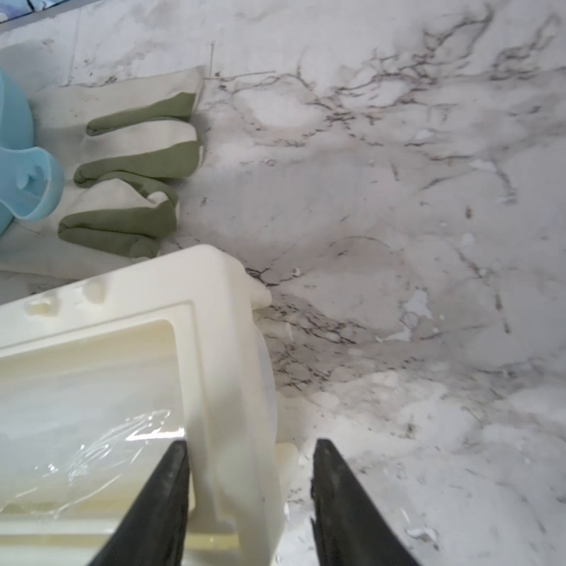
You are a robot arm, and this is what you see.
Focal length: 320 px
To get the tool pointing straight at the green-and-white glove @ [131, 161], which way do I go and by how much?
Left: 7.2 cm and up: 6.2 cm.
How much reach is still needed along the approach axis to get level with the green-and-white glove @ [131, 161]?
Roughly 14.5 cm.
